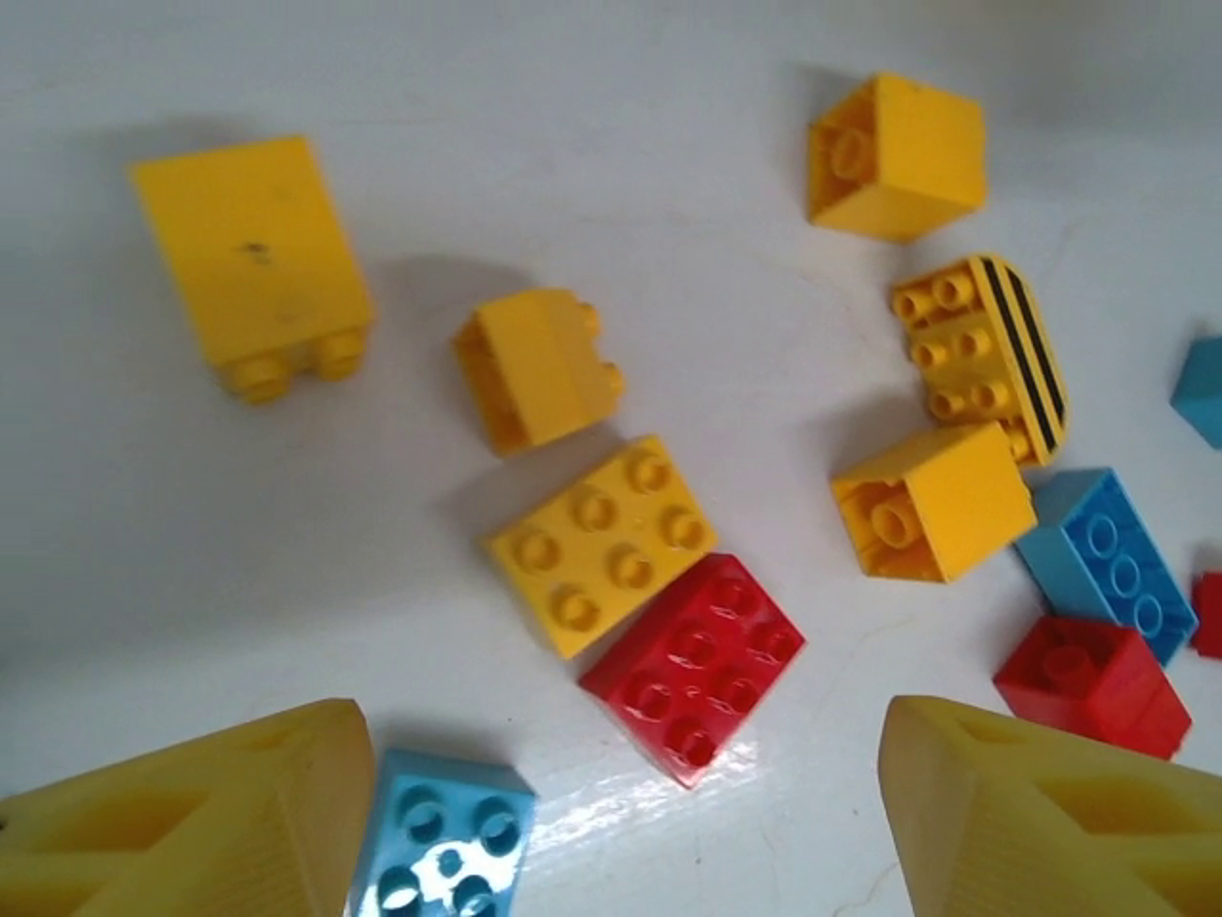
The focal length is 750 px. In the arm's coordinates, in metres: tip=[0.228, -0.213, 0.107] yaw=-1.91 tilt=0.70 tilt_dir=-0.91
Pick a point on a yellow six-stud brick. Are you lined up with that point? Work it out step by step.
Yellow six-stud brick: pixel (602, 545)
Spot straight below the gripper: (464, 650)
Offset right in the picture ≈ 0.026 m
Offset up in the picture ≈ 0.024 m
Picture right, in the arm's axes = (cos(yaw), sin(yaw)) = (cos(-1.91), sin(-1.91)) = (-0.333, -0.943)
Picture up, in the arm's axes = (-sin(yaw), cos(yaw)) = (0.943, -0.333)
Move = offset right · picture right + offset up · picture up = 0.026 · (-0.333, -0.943) + 0.024 · (0.943, -0.333) = (0.014, -0.033) m
Goal = tip + move = (0.228, -0.213) + (0.014, -0.033) = (0.242, -0.246) m
Distance to move = √(0.014² + (-0.033)²) = 0.036 m
Lined up (within 0.02 m)? 0.036 ≥ 0.02, so no
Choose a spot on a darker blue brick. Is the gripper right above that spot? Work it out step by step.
Darker blue brick: pixel (1108, 560)
Spot straight below the gripper: (464, 650)
Offset right in the picture ≈ 0.198 m
Offset up in the picture ≈ 0.017 m
Picture right, in the arm's axes = (cos(yaw), sin(yaw)) = (cos(-1.91), sin(-1.91)) = (-0.333, -0.943)
Picture up, in the arm's axes = (-sin(yaw), cos(yaw)) = (0.943, -0.333)
Move = offset right · picture right + offset up · picture up = 0.198 · (-0.333, -0.943) + 0.017 · (0.943, -0.333) = (-0.050, -0.192) m
Goal = tip + move = (0.228, -0.213) + (-0.050, -0.192) = (0.178, -0.405) m
Distance to move = √((-0.050)² + (-0.192)²) = 0.198 m
Lined up (within 0.02 m)? 0.198 ≥ 0.02, so no
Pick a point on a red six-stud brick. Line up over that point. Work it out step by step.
Red six-stud brick: pixel (692, 665)
Spot straight below the gripper: (464, 650)
Offset right in the picture ≈ 0.048 m
Offset up in the picture ≈ -0.004 m
Picture right, in the arm's axes = (cos(yaw), sin(yaw)) = (cos(-1.91), sin(-1.91)) = (-0.333, -0.943)
Picture up, in the arm's axes = (-sin(yaw), cos(yaw)) = (0.943, -0.333)
Move = offset right · picture right + offset up · picture up = 0.048 · (-0.333, -0.943) + (-0.004) · (0.943, -0.333) = (-0.020, -0.044) m
Goal = tip + move = (0.228, -0.213) + (-0.020, -0.044) = (0.208, -0.257) m
Distance to move = √((-0.020)² + (-0.044)²) = 0.048 m
Lined up before the move (within 0.02 m)? 0.048 ≥ 0.02, so no
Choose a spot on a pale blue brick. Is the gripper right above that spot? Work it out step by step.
Pale blue brick: pixel (443, 841)
Spot straight below the gripper: (464, 650)
Offset right in the picture ≈ -0.009 m
Offset up in the picture ≈ -0.036 m
Picture right, in the arm's axes = (cos(yaw), sin(yaw)) = (cos(-1.91), sin(-1.91)) = (-0.333, -0.943)
Picture up, in the arm's axes = (-sin(yaw), cos(yaw)) = (0.943, -0.333)
Move = offset right · picture right + offset up · picture up = -0.009 · (-0.333, -0.943) + (-0.036) · (0.943, -0.333) = (-0.031, 0.020) m
Goal = tip + move = (0.228, -0.213) + (-0.031, 0.020) = (0.197, -0.193) m
Distance to move = √((-0.031)² + 0.020²) = 0.037 m
Lined up (within 0.02 m)? 0.037 ≥ 0.02, so no
